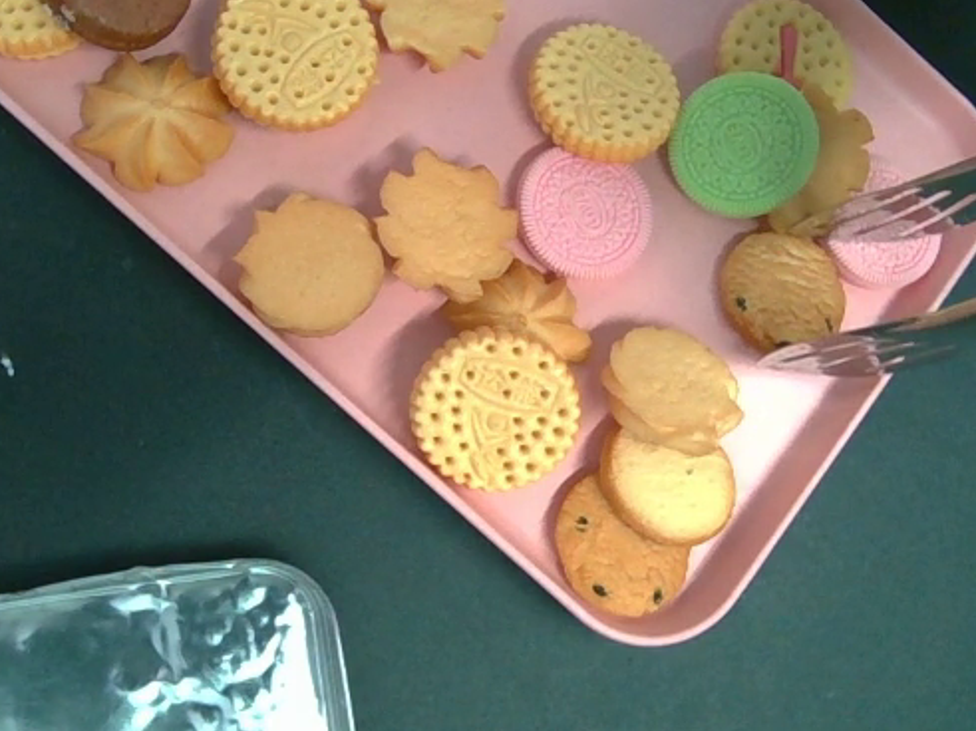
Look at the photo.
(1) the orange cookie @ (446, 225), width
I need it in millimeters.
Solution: Roughly 38 mm.
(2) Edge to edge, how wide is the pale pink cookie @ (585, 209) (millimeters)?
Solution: Roughly 42 mm.
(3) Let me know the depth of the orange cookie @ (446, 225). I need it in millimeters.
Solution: Roughly 251 mm.
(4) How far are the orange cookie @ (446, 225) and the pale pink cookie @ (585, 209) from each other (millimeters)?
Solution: Roughly 47 mm.
